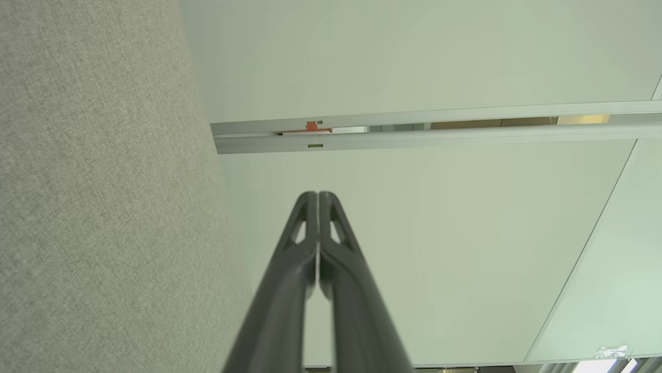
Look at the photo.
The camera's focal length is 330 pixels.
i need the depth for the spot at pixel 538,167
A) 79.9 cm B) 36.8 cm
A)
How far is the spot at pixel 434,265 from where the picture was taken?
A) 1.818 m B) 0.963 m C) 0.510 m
B)
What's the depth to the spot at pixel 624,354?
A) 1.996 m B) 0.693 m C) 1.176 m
C)
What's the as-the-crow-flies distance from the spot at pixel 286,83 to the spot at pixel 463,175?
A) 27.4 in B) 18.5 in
B)
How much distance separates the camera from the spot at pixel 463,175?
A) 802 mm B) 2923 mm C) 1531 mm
A)
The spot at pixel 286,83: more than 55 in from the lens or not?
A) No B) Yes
A)
